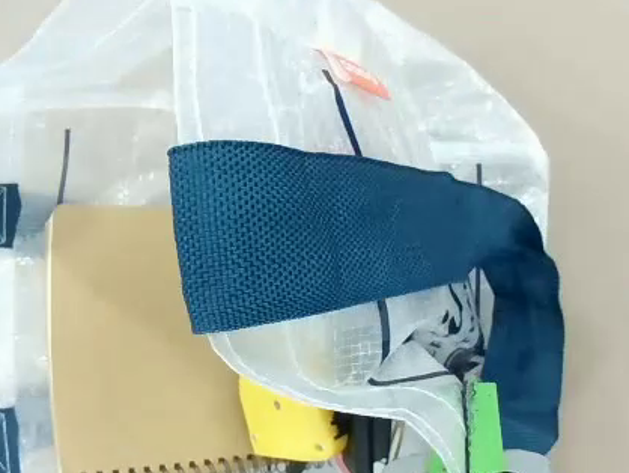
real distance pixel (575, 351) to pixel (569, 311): 2.4 cm
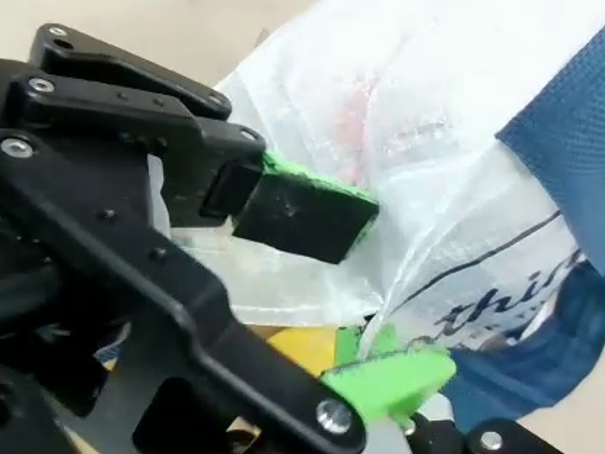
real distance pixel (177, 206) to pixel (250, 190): 1.8 cm
